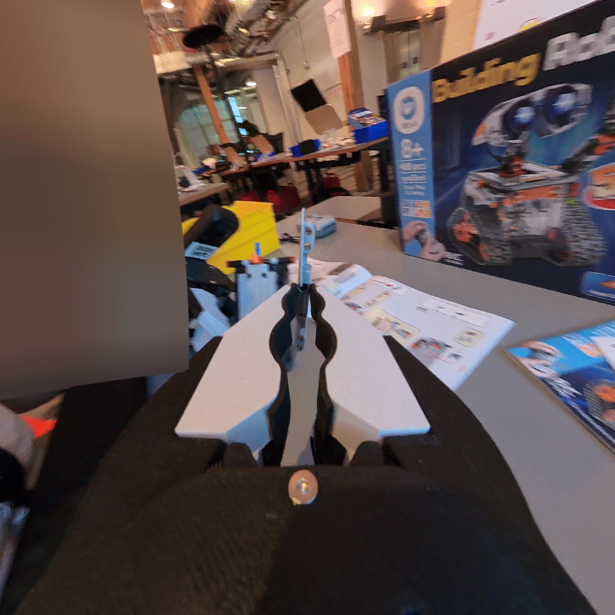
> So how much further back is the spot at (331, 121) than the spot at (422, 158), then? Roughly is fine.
around 197 centimetres
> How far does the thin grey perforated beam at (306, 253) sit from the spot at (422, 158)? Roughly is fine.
around 28 centimetres
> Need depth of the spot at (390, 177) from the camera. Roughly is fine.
around 358 centimetres
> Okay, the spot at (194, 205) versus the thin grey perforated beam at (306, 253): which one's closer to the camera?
the thin grey perforated beam at (306, 253)
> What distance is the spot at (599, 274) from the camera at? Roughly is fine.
around 24 centimetres
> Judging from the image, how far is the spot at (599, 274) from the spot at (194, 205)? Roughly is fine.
around 183 centimetres
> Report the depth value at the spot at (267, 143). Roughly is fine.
around 331 centimetres
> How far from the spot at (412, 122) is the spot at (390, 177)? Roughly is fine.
around 379 centimetres
